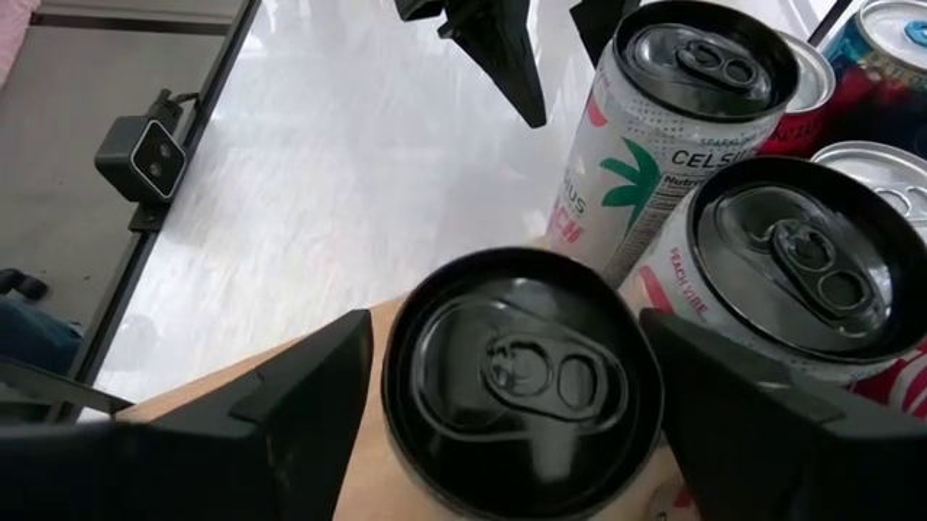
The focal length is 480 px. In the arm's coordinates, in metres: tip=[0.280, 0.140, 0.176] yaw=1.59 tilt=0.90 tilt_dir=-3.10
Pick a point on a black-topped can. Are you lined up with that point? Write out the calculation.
Black-topped can: pixel (517, 372)
Where the gripper would land if lowered straight down: (505, 341)
Offset right in the picture: about 0.002 m
Offset up in the picture: about -0.010 m
Picture right, in the arm's axes = (cos(yaw), sin(yaw)) = (cos(1.59), sin(1.59)) = (-0.019, 1.000)
Picture up, in the arm's axes = (-sin(yaw), cos(yaw)) = (-1.000, -0.019)
Move = offset right * picture right + offset up * picture up = 0.002 * (-0.019, 1.000) + (-0.010) * (-1.000, -0.019) = (0.010, 0.002) m
New position = tip + move = (0.280, 0.140) + (0.010, 0.002) = (0.290, 0.142) m
Length of the move = sqrt(0.010^2 + 0.002^2) = 0.010 m
Lined up (within 0.02 m)? 0.010 < 0.02, so yes
